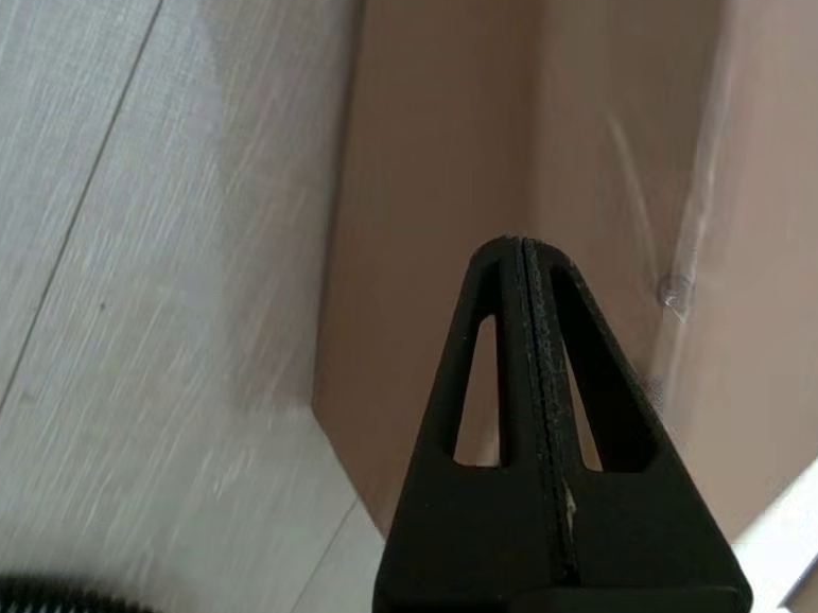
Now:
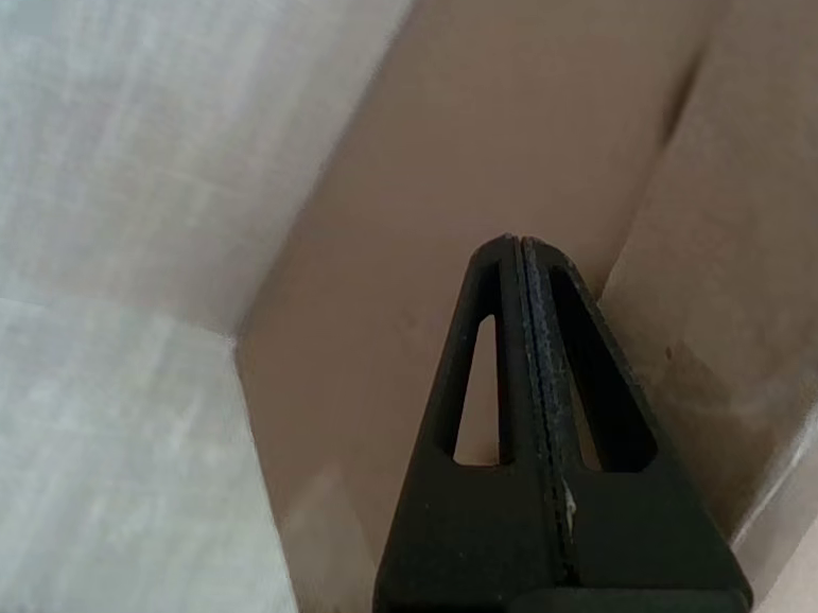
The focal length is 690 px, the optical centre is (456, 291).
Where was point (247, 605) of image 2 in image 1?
[309, 543]
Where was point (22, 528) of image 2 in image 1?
[152, 481]
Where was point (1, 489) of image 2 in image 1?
[141, 446]
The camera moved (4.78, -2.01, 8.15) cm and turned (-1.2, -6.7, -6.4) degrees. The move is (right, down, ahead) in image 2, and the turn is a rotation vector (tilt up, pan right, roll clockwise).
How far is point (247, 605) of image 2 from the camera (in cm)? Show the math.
Match in image 1: (309, 543)
Lens distortion: small
Corrected for the turn = (309, 543) rotated by (1.2, 6.7, 6.4) degrees = (367, 509)
Parallax in x = 367 - 247 = 120 px
Pixels from centre = 367 - 456 = -89 px
Depth = (focal length * move right - pixels from centre * move ahead) / parallax = (690 * 4.78 - (-89) * 8.15) / 120 = (3298.2 - (-725.35)) / 120 = 4023.55 / 120 = 33.5 cm
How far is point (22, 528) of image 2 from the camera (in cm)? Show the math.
Match in image 1: (152, 481)
Lens distortion: small
Corrected for the turn = (152, 481) rotated by (1.2, 6.7, 6.4) degrees = (228, 429)
Parallax in x = 228 - 22 = 206 px
Pixels from centre = 228 - 456 = -228 px
Depth = (focal length * move right - pixels from centre * move ahead) / parallax = (690 * 4.78 - (-228) * 8.15) / 206 = (3298.2 - (-1858.2)) / 206 = 5156.4 / 206 = 25.0 cm
